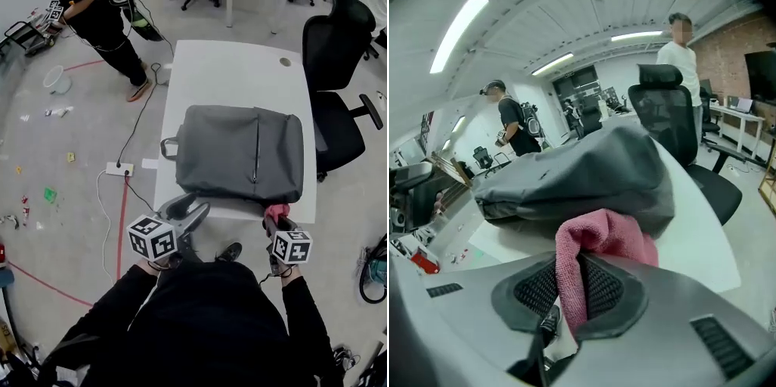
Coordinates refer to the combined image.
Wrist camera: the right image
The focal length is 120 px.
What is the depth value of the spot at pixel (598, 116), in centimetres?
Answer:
about 239.4 cm
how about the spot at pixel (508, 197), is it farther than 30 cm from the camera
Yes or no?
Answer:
no
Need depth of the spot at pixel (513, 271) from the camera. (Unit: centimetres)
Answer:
about 6.7 cm
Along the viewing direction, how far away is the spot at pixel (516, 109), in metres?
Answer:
about 0.904 m
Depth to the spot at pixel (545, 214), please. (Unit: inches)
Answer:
about 5.2 in
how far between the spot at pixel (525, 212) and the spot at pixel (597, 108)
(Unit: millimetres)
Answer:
about 3015 mm
